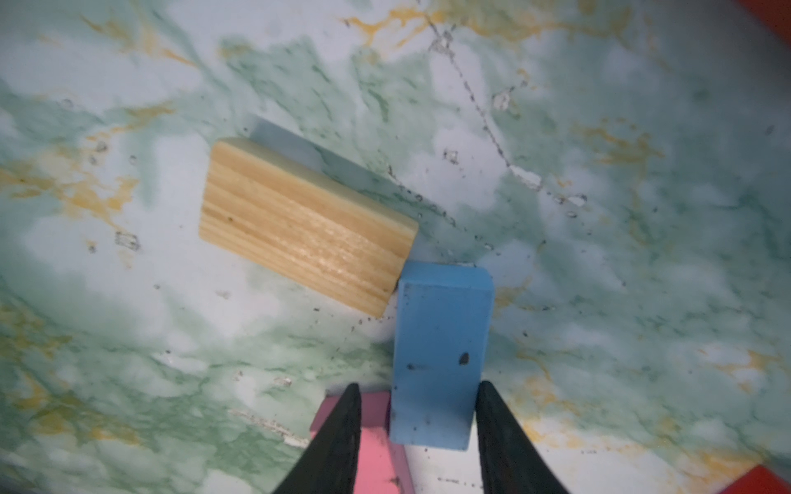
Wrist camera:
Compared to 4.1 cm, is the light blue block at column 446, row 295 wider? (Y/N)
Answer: N
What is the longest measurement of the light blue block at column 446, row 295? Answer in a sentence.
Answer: Physically, the light blue block at column 446, row 295 is about 6.0 cm in length.
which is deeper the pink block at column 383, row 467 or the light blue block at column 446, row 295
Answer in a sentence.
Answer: Given the pink block at column 383, row 467 and the light blue block at column 446, row 295, the farther one from the lens is the pink block.
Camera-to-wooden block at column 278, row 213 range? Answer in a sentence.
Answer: The wooden block at column 278, row 213 lies at roughly 7.9 cm from the camera.
